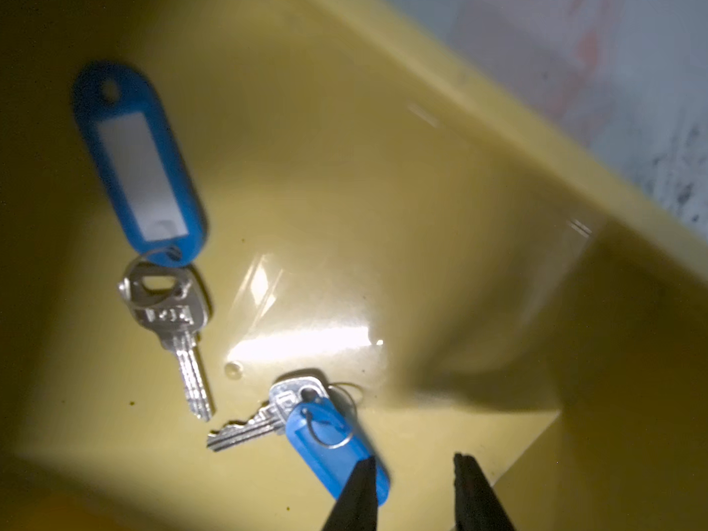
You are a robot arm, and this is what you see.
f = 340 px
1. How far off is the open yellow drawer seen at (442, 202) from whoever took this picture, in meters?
0.089
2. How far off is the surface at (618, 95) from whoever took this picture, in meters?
0.075
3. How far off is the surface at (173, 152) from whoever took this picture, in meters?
0.097
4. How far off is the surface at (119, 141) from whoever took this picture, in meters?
0.098
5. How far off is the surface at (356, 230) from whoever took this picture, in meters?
0.097
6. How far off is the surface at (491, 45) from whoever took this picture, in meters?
0.079
